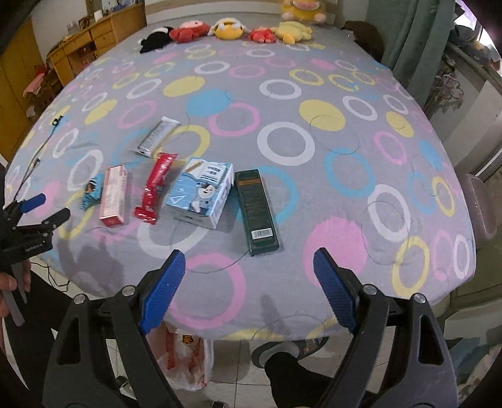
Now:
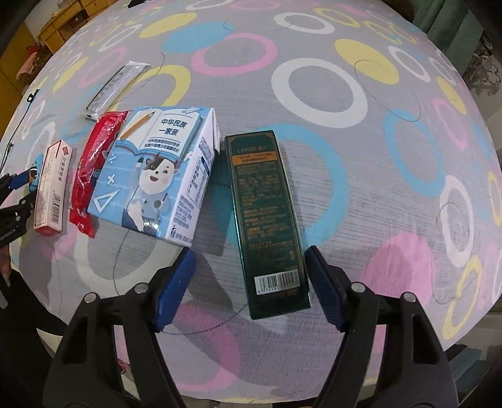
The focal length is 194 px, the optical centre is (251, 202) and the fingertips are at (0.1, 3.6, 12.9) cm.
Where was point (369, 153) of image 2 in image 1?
[312, 178]
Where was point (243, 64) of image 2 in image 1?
[240, 129]
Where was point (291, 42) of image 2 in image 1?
[270, 109]
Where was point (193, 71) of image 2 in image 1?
[210, 132]
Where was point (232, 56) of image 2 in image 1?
[234, 122]
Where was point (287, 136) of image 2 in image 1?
[265, 172]
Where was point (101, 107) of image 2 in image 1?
[151, 148]
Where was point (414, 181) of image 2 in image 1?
[344, 190]
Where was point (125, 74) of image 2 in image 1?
[165, 128]
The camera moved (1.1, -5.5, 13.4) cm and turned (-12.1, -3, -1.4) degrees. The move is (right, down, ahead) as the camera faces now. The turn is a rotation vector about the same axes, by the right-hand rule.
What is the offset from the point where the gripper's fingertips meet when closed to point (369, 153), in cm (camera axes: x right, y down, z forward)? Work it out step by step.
Same point in image 1: (312, 178)
Lens distortion: too large to triangulate
Depth ≈ 14.2 cm
Right of the camera ≈ 10.3 cm
Down from the camera ≈ -4.2 cm
Offset = (right, down, depth) − fingertips = (10.3, -4.2, 14.2) − (0.1, 3.6, 12.9) = (10.2, -7.8, 1.3) cm
Between the fingers? no
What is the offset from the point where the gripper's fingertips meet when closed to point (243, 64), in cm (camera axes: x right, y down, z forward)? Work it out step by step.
Same point in image 1: (240, 129)
Lens distortion: too large to triangulate
Depth ≈ 17.2 cm
Right of the camera ≈ -0.8 cm
Down from the camera ≈ -15.0 cm
Offset = (right, down, depth) − fingertips = (-0.8, -15.0, 17.2) − (0.1, 3.6, 12.9) = (-0.9, -18.6, 4.3) cm
Between the fingers? no
